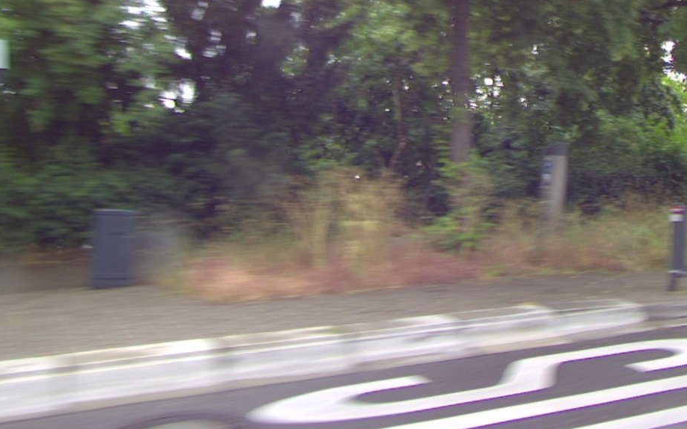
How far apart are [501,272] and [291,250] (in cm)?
247

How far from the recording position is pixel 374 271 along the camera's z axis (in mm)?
8208

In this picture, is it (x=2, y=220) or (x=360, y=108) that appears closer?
(x=2, y=220)

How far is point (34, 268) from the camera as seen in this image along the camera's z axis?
9.58 metres

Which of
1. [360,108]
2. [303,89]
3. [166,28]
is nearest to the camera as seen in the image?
[166,28]

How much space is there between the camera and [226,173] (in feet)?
38.3

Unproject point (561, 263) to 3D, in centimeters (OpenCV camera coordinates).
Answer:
(277, 60, 936)

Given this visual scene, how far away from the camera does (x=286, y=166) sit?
44.0ft

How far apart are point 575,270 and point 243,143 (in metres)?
5.88

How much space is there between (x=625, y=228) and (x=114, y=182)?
292 inches

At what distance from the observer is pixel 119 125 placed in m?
12.7

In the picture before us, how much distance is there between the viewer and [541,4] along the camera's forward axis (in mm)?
12636

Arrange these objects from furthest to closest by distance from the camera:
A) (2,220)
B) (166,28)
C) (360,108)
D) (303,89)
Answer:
(360,108), (303,89), (166,28), (2,220)

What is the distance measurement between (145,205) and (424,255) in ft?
14.6

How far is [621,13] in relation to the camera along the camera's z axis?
1025cm

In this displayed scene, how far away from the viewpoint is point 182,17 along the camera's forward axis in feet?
37.0

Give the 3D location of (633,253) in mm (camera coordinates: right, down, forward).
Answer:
(4036, 518, 10148)

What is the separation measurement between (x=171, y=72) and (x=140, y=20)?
1.11 m

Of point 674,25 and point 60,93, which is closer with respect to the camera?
point 60,93

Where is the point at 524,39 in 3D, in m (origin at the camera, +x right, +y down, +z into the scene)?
(2.58, -2.39, 10.23)

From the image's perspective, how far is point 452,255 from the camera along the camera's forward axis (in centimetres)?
896

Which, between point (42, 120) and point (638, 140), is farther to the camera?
point (638, 140)

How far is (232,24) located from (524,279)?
6.75 m
